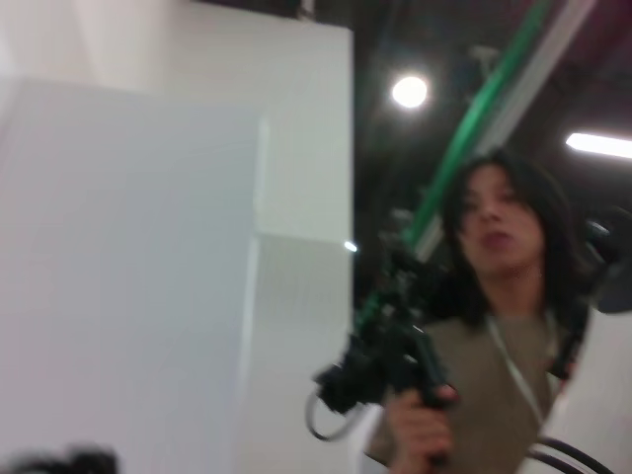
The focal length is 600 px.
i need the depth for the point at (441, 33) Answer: 335 cm
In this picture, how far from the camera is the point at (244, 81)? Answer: 220 cm
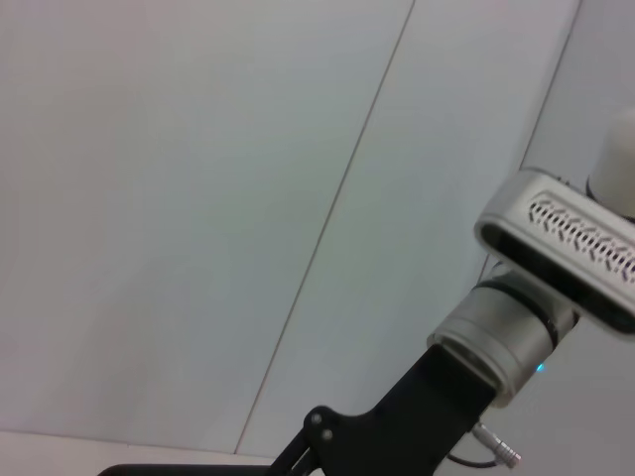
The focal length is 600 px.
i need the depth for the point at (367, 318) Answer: 77 cm
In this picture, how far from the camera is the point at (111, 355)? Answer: 54 cm
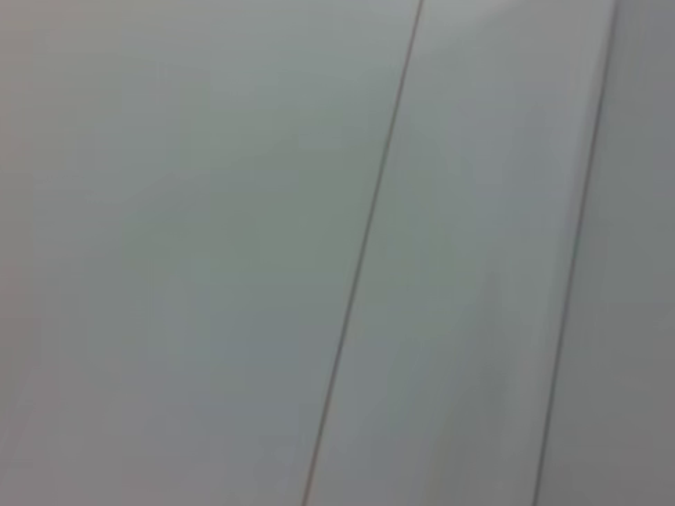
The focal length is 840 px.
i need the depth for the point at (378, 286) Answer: 65 cm
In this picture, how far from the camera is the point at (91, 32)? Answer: 44 cm
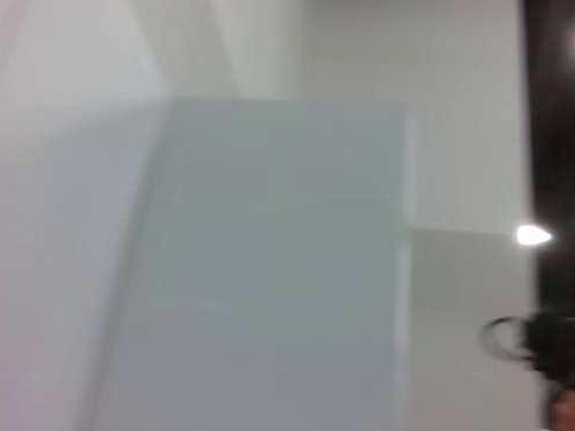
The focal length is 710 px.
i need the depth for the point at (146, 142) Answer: 92 cm
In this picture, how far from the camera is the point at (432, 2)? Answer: 207 cm
